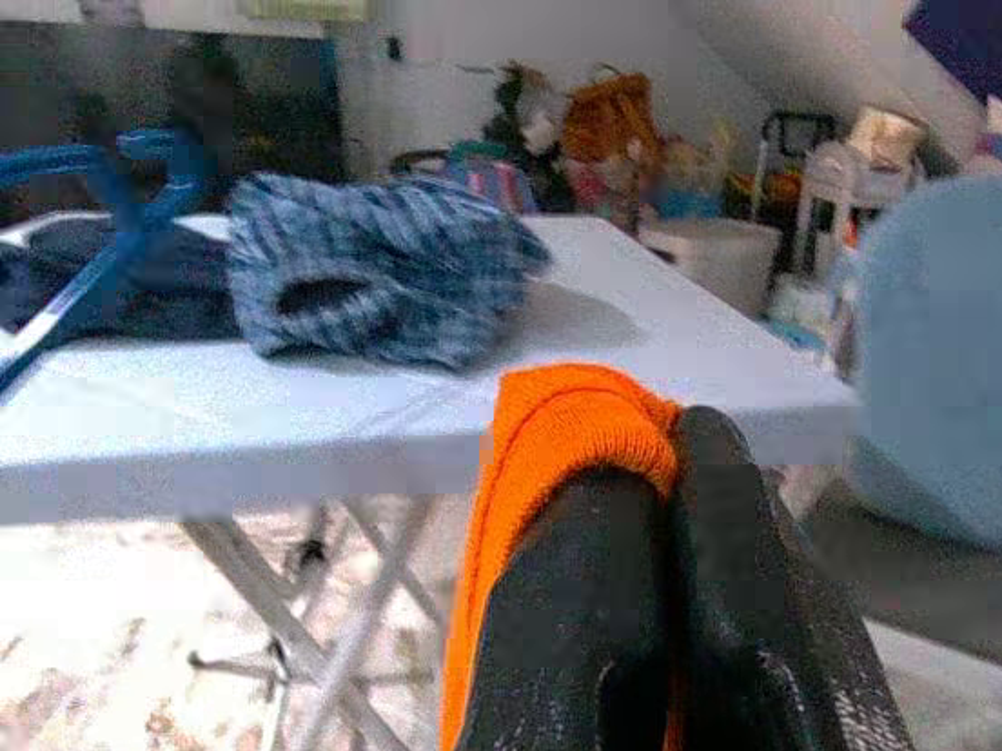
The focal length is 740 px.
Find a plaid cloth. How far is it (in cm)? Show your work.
Pixel: (405, 271)
Opposite edges: (229, 257), (524, 277)
Size in pixels = √((524 − 229)² + (277 − 257)²) = 296 px
Real size ≈ 21.5 cm
Distance = focal length × real size ÷ size in pixels = 740 × 21.5 ÷ 296 = 53.8 cm
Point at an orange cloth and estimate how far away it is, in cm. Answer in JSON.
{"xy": [570, 418], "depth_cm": 7.8}
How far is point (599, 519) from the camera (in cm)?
6.8
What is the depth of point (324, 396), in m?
0.458
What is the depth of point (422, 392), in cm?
46.5
